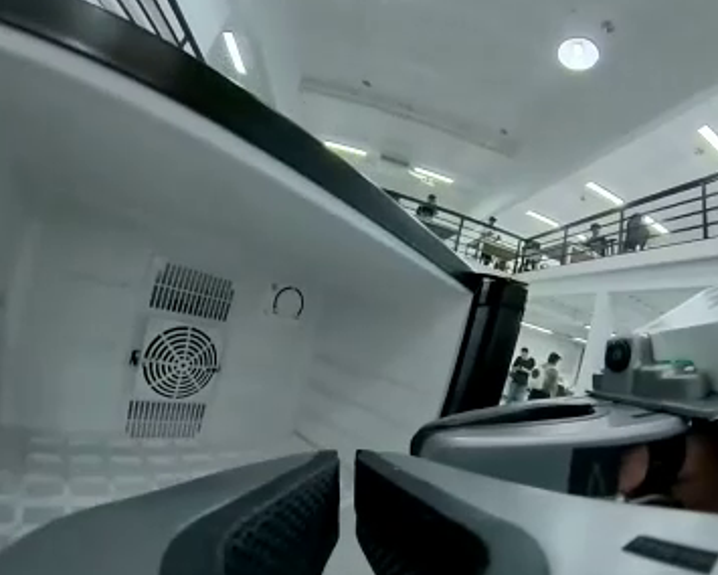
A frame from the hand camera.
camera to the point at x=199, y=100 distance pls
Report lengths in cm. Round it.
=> ~10cm
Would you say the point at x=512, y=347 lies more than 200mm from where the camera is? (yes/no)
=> yes
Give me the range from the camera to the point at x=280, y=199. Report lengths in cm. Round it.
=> ~14cm
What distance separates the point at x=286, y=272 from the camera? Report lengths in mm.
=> ~376mm
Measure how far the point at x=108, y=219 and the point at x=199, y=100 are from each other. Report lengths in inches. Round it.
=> ~8in
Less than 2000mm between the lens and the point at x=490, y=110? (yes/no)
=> no
